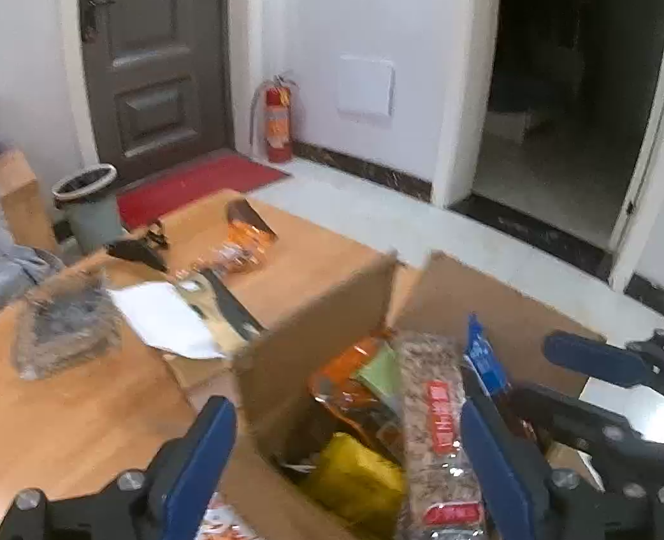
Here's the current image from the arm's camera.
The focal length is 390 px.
Locate any bin with one point. Answer in JSON. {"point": [86, 207]}
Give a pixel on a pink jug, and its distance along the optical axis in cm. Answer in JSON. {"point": null, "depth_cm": null}
Point to a red label. Answer in JSON. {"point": [437, 441]}
What's the z-distance of the spot at (440, 166) from the camera, in cm? Answer in JSON. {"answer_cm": 162.8}
Where in the image do you see a yellow pack, and how far from the camera (in cm)? Answer in JSON. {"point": [357, 479], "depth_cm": 18.9}
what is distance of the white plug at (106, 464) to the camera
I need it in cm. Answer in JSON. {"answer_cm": null}
